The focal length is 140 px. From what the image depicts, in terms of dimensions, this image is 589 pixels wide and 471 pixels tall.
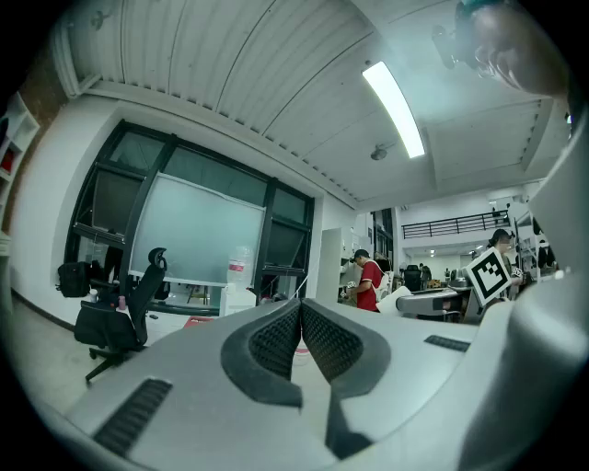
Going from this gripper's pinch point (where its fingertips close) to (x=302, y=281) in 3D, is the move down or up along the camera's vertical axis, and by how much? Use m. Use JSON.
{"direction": "down", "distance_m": 0.824}

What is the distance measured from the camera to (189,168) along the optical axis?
1.54 m

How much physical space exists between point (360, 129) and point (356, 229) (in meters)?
2.36

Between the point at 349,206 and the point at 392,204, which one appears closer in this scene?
the point at 392,204

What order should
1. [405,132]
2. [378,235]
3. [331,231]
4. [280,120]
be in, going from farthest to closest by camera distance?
[378,235], [331,231], [280,120], [405,132]

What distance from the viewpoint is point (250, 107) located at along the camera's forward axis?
129.0 cm

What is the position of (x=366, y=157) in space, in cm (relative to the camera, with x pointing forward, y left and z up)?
(189.2, -109.5, 118.4)

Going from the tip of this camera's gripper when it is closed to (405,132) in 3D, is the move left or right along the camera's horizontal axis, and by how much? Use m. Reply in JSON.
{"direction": "right", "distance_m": 1.087}

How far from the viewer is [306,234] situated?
261.5cm

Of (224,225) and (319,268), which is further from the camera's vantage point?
(319,268)

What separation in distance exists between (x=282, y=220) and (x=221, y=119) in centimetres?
171.7

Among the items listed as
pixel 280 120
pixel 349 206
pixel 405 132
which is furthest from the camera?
pixel 349 206

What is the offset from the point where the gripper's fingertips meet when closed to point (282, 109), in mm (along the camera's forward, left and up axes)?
(1222, 185, 1526)

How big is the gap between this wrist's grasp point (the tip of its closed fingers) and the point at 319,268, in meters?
2.26

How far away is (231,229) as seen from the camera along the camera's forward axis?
182.0 cm

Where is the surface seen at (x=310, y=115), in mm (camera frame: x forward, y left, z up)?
(1376, -165, 1421)

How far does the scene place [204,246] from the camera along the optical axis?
1.57 meters

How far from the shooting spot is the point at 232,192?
6.390 ft

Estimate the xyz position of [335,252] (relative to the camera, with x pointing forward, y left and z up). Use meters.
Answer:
(2.107, -0.600, -0.305)

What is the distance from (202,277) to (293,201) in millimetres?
1999

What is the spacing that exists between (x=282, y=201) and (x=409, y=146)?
2098 millimetres

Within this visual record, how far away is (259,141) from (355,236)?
7.208 feet

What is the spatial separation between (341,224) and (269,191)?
5.458 feet

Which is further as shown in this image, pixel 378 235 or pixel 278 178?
pixel 378 235

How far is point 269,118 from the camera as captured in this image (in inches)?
57.19

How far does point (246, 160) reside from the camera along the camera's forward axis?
73.73 inches

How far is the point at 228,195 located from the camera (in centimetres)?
191.0
